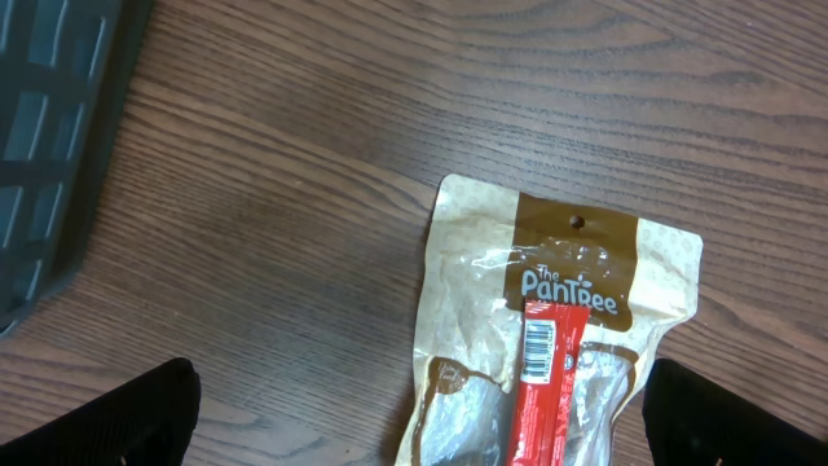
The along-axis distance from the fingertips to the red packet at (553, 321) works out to 101 mm.
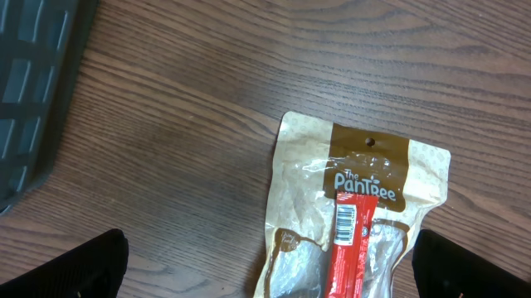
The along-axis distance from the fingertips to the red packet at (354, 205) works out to 101 mm.
